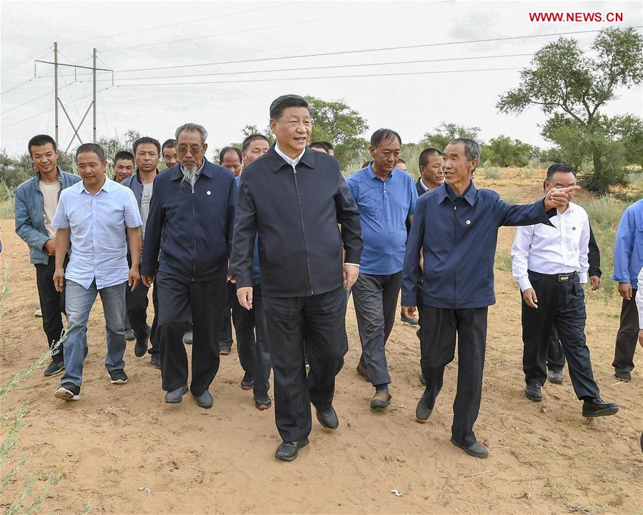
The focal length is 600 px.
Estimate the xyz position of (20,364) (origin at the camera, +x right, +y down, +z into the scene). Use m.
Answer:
(-3.32, 1.18, 6.67)

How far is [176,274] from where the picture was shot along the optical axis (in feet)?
16.7

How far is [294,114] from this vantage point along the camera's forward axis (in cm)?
425

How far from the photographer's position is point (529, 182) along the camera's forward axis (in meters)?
24.8

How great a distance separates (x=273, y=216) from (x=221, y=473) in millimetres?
1843

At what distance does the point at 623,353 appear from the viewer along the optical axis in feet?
22.0

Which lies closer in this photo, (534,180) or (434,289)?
(434,289)

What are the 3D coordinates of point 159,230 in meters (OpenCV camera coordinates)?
(-1.40, -0.23, 5.22)

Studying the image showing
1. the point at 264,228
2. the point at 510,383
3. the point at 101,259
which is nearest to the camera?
the point at 264,228

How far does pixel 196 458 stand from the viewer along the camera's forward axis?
174 inches

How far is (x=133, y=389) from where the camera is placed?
18.8 feet

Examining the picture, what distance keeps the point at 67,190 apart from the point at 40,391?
75.3 inches

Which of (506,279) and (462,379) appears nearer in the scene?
(462,379)

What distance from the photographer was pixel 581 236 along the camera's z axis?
5906 millimetres

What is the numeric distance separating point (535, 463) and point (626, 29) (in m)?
22.1

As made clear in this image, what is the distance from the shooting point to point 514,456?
469 cm

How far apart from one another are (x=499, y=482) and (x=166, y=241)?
127 inches

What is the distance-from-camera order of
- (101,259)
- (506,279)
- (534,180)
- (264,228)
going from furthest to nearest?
(534,180)
(506,279)
(101,259)
(264,228)

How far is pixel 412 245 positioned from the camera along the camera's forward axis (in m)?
4.85

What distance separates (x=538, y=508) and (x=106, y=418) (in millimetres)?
3404

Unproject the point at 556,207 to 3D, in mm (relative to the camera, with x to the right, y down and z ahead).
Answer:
(1570, -334, 4031)

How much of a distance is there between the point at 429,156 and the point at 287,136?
3.13m

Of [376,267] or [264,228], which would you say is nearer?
[264,228]
